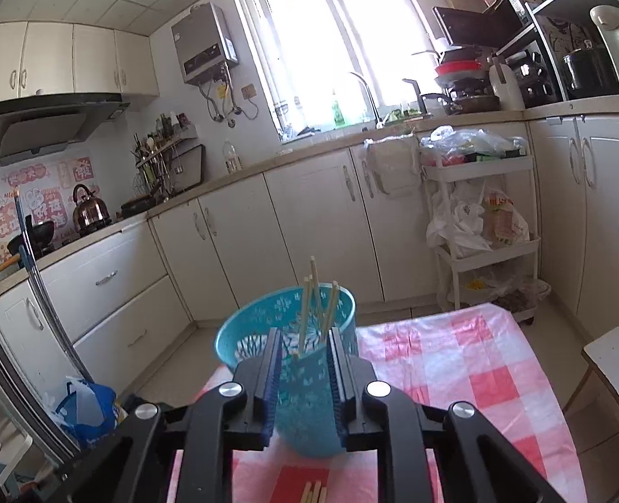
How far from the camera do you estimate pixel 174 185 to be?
5.550 ft

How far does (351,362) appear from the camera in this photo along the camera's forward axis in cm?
9.3

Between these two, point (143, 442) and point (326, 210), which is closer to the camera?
point (143, 442)

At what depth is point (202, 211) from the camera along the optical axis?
1.266m

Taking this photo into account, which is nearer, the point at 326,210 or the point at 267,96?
the point at 326,210

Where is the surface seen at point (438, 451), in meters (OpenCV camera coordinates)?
(0.039, 0.059, 0.060)

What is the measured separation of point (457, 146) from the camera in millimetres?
678

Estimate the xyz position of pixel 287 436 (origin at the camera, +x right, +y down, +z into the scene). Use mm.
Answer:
(-21, 183, 231)

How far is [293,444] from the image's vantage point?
0.778 ft

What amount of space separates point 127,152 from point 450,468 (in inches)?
91.17

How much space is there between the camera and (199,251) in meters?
1.357

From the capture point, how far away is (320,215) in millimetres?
1131

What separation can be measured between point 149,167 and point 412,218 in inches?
68.87

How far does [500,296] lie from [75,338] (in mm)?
1694

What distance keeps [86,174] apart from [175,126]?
28.62 inches

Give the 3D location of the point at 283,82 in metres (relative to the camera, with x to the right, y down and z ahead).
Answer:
(-0.161, -1.089, 1.529)

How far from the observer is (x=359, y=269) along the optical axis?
1.169 meters

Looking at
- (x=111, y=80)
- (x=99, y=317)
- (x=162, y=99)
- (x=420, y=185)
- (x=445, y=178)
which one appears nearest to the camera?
(x=445, y=178)

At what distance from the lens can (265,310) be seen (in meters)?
0.299

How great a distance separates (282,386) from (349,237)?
970 millimetres

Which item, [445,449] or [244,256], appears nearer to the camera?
[445,449]

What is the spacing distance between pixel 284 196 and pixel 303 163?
163 mm

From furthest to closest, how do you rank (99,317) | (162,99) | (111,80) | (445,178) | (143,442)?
(162,99)
(111,80)
(99,317)
(445,178)
(143,442)
